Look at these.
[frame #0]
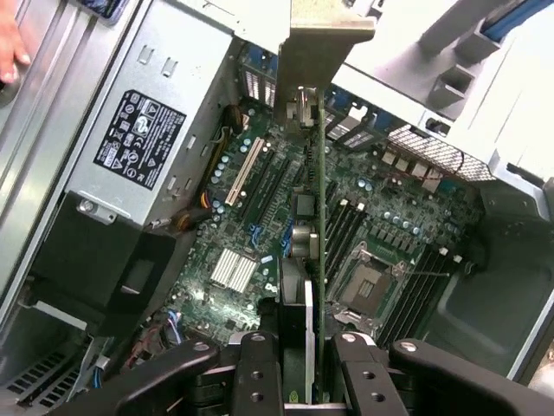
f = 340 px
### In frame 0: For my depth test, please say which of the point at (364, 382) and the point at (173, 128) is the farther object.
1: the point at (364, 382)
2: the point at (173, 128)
2

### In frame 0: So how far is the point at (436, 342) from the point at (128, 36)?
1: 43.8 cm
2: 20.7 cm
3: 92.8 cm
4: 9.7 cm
1

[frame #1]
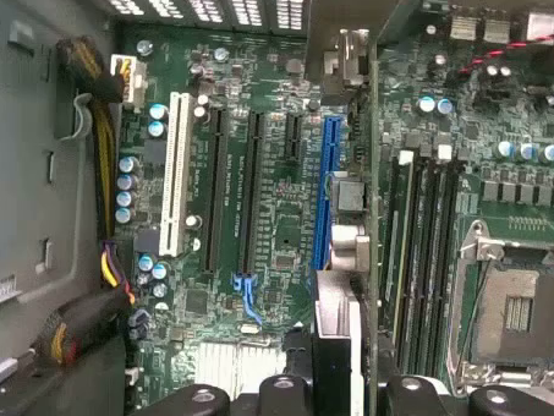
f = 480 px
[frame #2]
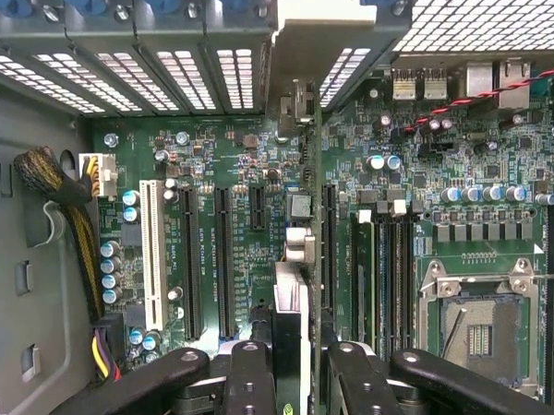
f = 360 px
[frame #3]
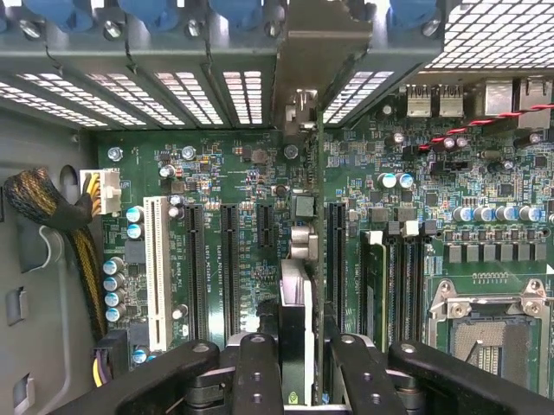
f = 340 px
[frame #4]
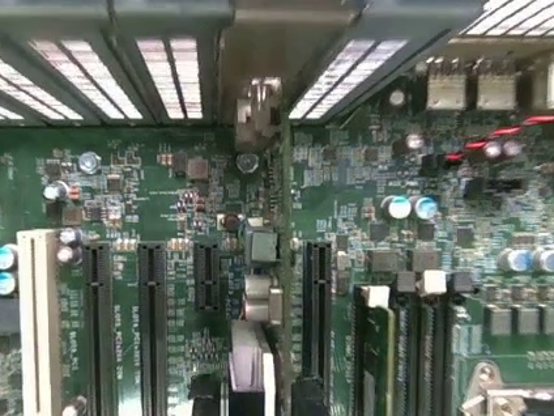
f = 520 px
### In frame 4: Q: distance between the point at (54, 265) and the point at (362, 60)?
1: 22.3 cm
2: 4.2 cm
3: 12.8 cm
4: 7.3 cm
3

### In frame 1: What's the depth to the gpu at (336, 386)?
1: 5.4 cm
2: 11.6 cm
2

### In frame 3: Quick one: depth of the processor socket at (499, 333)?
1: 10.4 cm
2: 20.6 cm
2

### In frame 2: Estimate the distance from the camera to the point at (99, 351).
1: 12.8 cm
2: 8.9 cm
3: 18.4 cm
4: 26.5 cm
3

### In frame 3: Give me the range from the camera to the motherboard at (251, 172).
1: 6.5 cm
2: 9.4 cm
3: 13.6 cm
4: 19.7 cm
4

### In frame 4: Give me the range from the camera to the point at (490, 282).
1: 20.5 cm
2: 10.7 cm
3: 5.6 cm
1

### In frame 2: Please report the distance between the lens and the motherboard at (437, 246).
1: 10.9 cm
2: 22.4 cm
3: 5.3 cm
2

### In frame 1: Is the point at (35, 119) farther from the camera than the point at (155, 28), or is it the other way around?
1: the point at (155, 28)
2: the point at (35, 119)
1

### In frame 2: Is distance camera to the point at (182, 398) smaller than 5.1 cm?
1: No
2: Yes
1

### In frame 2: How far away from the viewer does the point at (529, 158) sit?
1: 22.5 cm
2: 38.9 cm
1

